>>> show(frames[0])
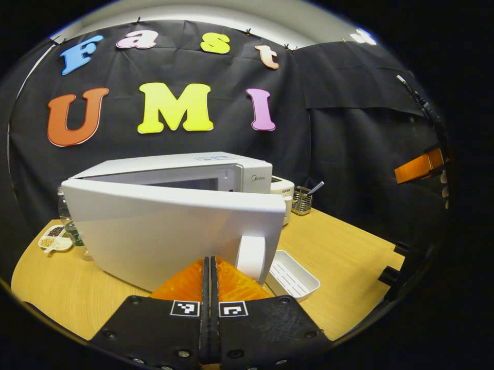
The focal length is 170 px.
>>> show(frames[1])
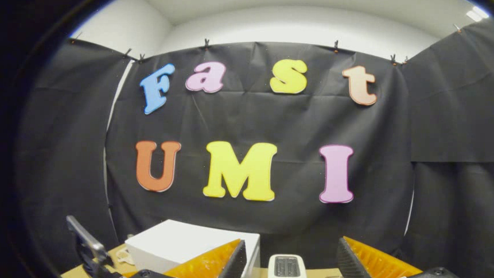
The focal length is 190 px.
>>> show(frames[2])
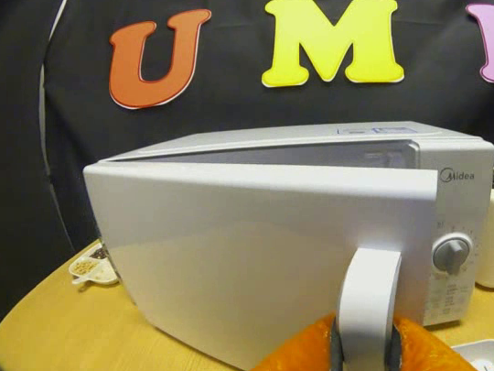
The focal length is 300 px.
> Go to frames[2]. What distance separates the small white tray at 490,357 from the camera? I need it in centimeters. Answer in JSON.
{"result_cm": 15.4}
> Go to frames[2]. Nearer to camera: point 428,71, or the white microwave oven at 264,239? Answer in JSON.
{"result": "white microwave oven at 264,239"}
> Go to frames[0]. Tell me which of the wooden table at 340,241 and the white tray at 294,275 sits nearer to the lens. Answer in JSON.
{"result": "white tray"}
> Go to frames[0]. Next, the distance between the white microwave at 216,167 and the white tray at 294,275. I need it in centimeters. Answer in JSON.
{"result_cm": 29.4}
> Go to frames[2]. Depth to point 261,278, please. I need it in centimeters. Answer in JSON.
{"result_cm": 15.3}
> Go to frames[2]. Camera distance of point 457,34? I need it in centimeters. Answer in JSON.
{"result_cm": 51.2}
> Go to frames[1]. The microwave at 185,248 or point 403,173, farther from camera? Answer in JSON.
{"result": "point 403,173"}
